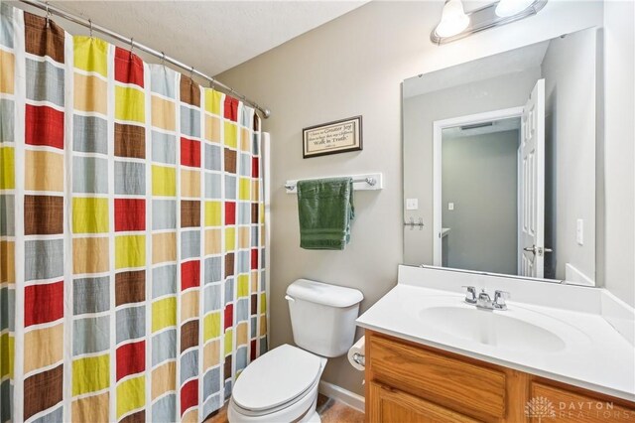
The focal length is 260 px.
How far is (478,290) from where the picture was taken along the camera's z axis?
1.14 meters

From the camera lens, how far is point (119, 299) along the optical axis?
1.07 metres

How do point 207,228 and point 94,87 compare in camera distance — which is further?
point 207,228

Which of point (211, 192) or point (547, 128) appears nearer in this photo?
point (547, 128)

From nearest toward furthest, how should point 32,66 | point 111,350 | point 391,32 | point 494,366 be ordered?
point 494,366
point 32,66
point 111,350
point 391,32

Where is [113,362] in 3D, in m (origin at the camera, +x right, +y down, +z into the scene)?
(-0.83, 0.62, 1.05)

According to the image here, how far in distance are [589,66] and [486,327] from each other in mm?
1047

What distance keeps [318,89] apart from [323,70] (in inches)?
4.4

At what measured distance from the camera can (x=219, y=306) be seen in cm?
146

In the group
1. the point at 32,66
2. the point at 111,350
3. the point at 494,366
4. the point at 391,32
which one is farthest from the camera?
the point at 391,32

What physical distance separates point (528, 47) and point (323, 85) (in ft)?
3.23

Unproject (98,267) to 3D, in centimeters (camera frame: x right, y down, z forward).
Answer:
(-87, 22, 101)

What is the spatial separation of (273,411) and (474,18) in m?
1.90

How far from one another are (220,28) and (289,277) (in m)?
1.64

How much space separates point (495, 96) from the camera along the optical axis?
114 cm

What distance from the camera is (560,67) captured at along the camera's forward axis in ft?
3.32

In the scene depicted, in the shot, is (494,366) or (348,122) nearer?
(494,366)

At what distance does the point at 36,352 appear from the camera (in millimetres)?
883

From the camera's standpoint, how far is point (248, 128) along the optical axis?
5.50 feet

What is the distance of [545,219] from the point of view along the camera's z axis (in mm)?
1046

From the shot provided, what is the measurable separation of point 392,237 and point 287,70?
1.29m

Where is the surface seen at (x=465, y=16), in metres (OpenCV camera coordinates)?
(0.65, -0.86, 1.12)

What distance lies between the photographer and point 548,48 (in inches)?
40.5
